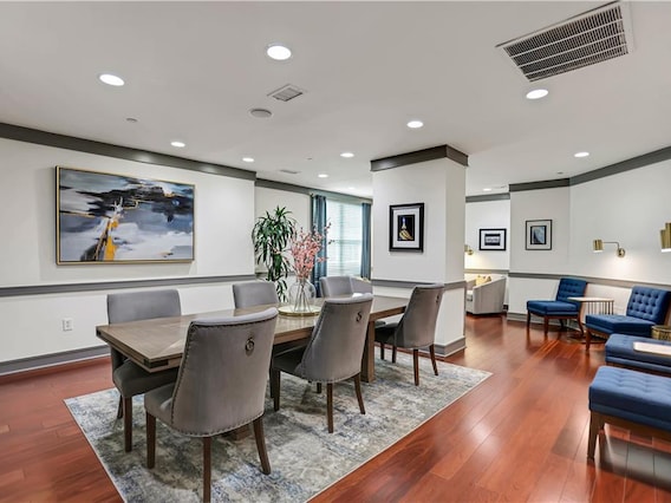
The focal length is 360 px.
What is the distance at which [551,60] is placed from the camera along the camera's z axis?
2.28 metres

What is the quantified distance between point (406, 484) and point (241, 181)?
15.3ft

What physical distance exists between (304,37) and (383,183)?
2975mm

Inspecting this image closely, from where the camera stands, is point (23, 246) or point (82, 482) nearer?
point (82, 482)

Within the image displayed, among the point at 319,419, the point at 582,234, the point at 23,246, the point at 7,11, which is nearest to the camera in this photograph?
the point at 7,11

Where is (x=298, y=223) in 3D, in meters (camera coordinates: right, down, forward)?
(-0.70, -0.52, 6.87)

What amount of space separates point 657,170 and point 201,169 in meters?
5.92

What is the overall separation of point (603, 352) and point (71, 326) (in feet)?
21.0

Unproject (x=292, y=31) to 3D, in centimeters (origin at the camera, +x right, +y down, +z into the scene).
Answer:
(-24, -123, 203)

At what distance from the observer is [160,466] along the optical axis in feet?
7.19

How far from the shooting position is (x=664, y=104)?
2.99m

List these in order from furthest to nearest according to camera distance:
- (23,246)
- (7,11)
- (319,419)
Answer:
(23,246) > (319,419) > (7,11)

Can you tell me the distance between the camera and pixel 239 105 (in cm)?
312

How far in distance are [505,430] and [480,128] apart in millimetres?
2726

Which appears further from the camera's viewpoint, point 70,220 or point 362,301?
point 70,220

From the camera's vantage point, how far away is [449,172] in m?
4.34

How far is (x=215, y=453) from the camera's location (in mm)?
2327

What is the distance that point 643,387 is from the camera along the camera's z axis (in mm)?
2297

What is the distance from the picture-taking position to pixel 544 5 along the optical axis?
5.86ft

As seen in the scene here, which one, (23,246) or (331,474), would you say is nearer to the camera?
(331,474)

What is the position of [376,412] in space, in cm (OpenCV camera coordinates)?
(33, 128, 289)

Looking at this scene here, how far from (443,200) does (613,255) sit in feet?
9.81

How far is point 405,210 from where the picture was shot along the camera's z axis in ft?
15.3
